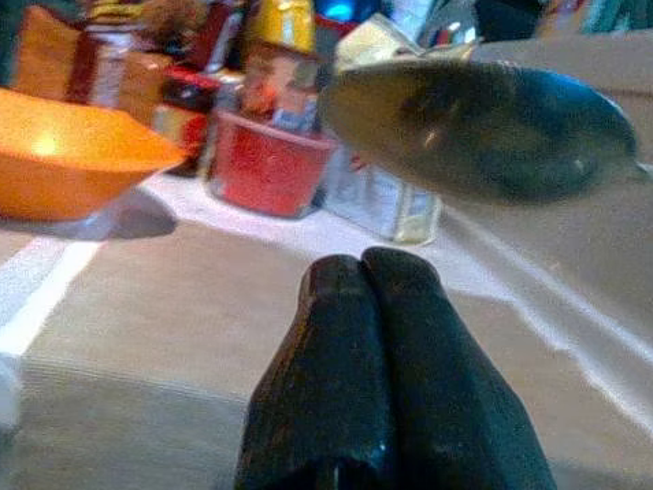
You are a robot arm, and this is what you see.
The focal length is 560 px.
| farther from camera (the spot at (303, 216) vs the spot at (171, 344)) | spot at (303, 216) |
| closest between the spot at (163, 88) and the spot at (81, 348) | spot at (81, 348) |
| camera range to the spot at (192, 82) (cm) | 52.7 |
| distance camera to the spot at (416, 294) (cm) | 8.1 |
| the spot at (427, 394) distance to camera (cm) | 6.2 |
